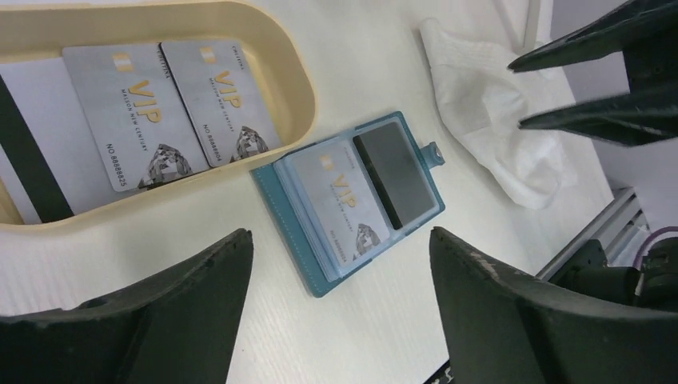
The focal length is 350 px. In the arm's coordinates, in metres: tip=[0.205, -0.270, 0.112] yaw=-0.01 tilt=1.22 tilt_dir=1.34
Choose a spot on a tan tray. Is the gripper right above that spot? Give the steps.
Tan tray: at (41, 28)
Going straight down, the gripper lands at: (264, 257)
Gap right in the picture ≈ -0.132 m
Gap up in the picture ≈ 0.106 m
Picture right, in the arm's axes = (cos(yaw), sin(yaw)) = (cos(-0.01), sin(-0.01)) = (1.000, -0.010)
Picture up, in the arm's axes = (-sin(yaw), cos(yaw)) = (0.010, 1.000)
Move = gap right × picture right + gap up × picture up = -0.132 × (1.000, -0.010) + 0.106 × (0.010, 1.000) = (-0.131, 0.107) m
New position = tip + move = (0.205, -0.270) + (-0.131, 0.107) = (0.074, -0.163) m
Distance to move = √((-0.131)² + 0.107²) = 0.169 m
Lined up (within 0.02 m)? 0.169 ≥ 0.02, so no
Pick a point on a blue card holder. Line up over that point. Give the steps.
Blue card holder: at (276, 176)
Going straight down, the gripper lands at: (264, 257)
Gap right in the picture ≈ 0.003 m
Gap up in the picture ≈ 0.057 m
Picture right, in the arm's axes = (cos(yaw), sin(yaw)) = (cos(-0.01), sin(-0.01)) = (1.000, -0.010)
Picture up, in the arm's axes = (-sin(yaw), cos(yaw)) = (0.010, 1.000)
Move = gap right × picture right + gap up × picture up = 0.003 × (1.000, -0.010) + 0.057 × (0.010, 1.000) = (0.004, 0.057) m
New position = tip + move = (0.205, -0.270) + (0.004, 0.057) = (0.209, -0.213) m
Distance to move = √(0.004² + 0.057²) = 0.057 m
Lined up before moving (within 0.02 m)? 0.057 ≥ 0.02, so no
